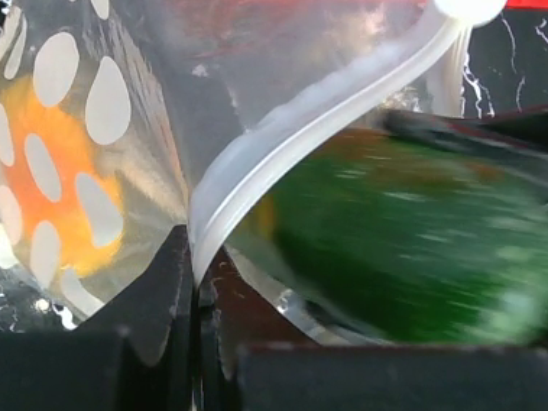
Query: Give me the depth of pixel (42, 311). Round it.
Result: 38 cm
Query: Give me the depth of pixel (234, 321). Round it.
Result: 9 cm
Query: Give me the depth of pixel (136, 303). Round it.
Result: 9 cm
Query: Give me the depth of pixel (243, 187). Round it.
Result: 11 cm
Query: Give me the depth of pixel (414, 410). Round it.
Result: 3 cm
